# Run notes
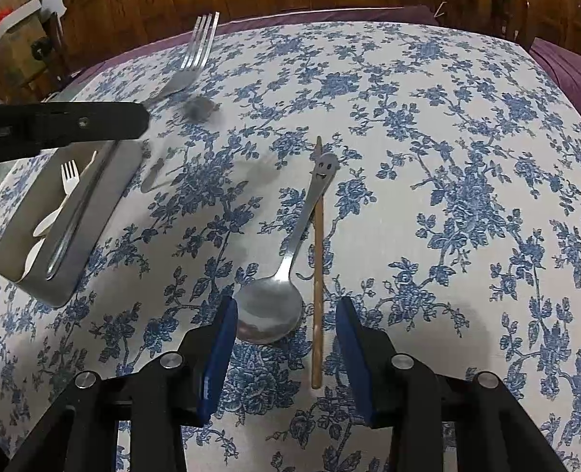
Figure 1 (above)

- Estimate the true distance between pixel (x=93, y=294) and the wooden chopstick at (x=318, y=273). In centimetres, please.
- About 19.4 cm.
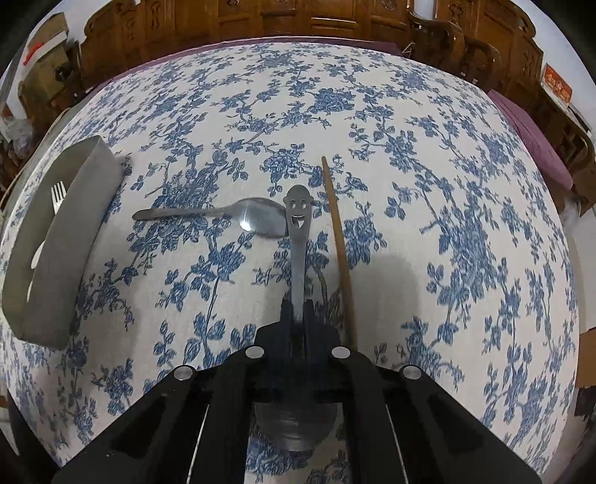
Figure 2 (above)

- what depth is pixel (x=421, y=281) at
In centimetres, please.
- About 13.6 cm.
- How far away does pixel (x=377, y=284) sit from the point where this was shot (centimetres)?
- About 13.6 cm.
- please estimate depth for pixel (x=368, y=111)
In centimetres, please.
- About 21.1 cm.
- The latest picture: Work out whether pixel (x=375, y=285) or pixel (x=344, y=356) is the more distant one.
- Pixel (x=375, y=285).
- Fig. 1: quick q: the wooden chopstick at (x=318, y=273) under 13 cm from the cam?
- No.
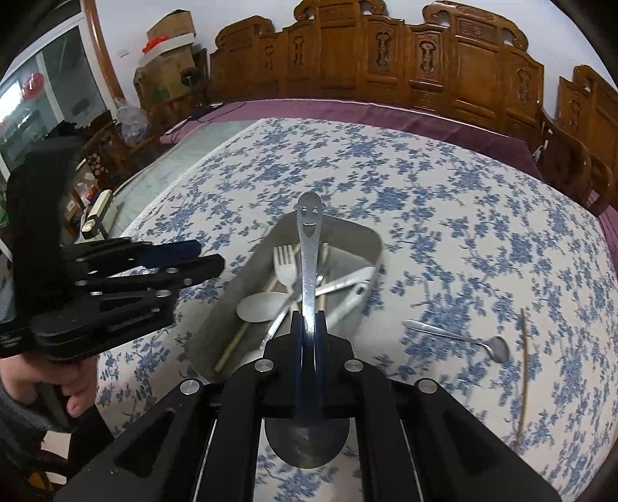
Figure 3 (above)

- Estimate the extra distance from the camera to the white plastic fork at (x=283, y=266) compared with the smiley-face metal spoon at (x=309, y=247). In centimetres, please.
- About 13.5 cm.
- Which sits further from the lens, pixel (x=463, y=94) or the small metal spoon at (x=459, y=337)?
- Pixel (x=463, y=94).
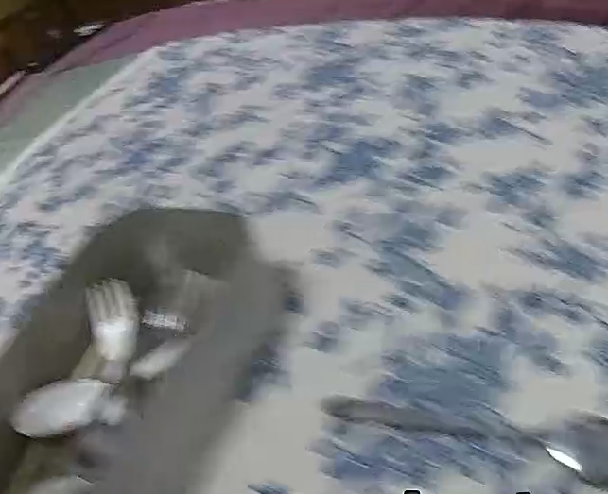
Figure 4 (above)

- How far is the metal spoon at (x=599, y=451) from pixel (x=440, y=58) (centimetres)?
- About 40.6 cm.
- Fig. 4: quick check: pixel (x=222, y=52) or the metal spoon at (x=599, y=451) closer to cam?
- The metal spoon at (x=599, y=451).
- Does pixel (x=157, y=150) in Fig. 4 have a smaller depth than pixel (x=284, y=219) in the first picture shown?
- No.
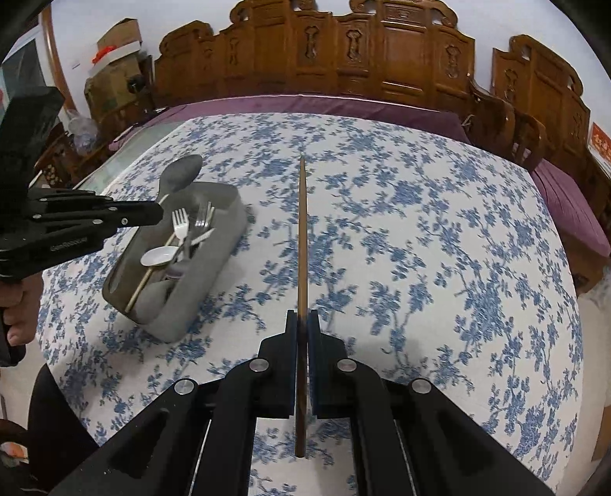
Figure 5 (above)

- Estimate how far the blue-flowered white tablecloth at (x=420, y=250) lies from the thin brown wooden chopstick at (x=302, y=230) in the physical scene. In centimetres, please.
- About 19.3 cm.
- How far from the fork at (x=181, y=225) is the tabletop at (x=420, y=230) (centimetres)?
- About 34.4 cm.
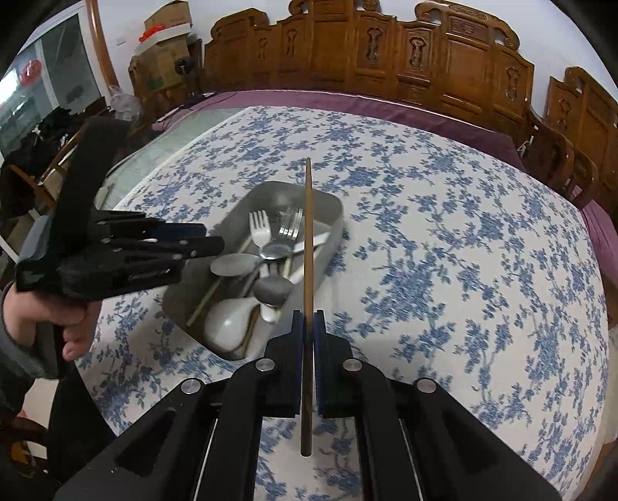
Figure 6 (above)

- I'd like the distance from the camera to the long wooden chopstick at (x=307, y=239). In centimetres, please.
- About 15.3 cm.
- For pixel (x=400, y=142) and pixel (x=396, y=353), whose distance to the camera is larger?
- Pixel (x=400, y=142).
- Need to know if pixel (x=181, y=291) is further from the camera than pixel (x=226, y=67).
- No.
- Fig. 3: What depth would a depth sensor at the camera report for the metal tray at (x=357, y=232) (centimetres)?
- About 25.7 cm.
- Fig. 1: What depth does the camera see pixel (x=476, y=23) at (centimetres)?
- About 42.2 cm.
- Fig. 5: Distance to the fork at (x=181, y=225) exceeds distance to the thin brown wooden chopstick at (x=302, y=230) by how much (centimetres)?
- About 16.8 cm.
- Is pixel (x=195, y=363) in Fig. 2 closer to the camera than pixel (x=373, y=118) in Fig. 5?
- Yes.
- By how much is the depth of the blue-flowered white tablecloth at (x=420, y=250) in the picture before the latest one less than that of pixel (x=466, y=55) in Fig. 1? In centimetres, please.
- 5.6 cm.
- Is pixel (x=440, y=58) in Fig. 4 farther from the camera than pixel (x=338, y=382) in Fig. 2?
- Yes.
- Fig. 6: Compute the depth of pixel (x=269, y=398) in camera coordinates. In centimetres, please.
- About 6.7 cm.
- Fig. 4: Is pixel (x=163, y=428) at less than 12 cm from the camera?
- No.
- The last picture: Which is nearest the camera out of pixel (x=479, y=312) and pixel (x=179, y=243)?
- Pixel (x=179, y=243).
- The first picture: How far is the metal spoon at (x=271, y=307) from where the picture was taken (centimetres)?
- About 17.3 cm.
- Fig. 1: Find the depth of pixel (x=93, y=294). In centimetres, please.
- About 21.3 cm.
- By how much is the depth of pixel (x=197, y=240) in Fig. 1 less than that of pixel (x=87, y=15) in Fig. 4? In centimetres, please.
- 161.4 cm.
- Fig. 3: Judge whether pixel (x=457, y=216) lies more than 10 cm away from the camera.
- Yes.
